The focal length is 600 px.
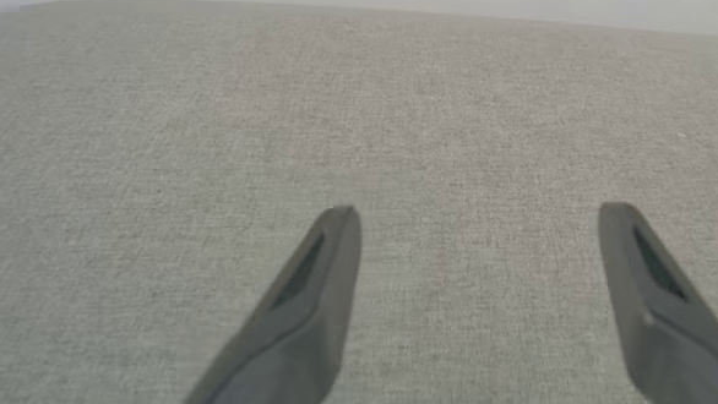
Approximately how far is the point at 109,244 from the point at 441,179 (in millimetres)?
132

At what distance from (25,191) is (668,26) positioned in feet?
1.947

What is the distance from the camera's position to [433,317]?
0.708 feet

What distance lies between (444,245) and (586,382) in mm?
74

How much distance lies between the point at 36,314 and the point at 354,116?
153 millimetres

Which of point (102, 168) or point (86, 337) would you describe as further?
point (102, 168)

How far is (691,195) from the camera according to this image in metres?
0.248

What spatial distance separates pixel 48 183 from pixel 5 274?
0.052m

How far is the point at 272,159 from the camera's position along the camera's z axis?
287mm

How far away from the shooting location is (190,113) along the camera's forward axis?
0.322 m

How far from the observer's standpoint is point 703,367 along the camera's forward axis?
0.066 meters

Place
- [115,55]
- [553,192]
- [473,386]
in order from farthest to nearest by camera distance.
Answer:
[115,55]
[553,192]
[473,386]

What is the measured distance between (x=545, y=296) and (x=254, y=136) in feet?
0.524

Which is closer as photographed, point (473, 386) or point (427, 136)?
point (473, 386)

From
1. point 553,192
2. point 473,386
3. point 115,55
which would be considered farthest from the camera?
point 115,55

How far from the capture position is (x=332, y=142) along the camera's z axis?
294mm

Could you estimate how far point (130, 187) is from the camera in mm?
281

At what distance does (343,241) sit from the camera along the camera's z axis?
0.097 meters

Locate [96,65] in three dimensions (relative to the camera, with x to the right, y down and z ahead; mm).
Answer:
(-149, -80, 373)

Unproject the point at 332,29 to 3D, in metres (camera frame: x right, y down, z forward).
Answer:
(-0.018, -0.116, 0.403)

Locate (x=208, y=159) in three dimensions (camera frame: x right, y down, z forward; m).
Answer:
(-0.066, -0.020, 0.291)

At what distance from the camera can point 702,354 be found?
0.067 meters

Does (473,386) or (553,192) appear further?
(553,192)
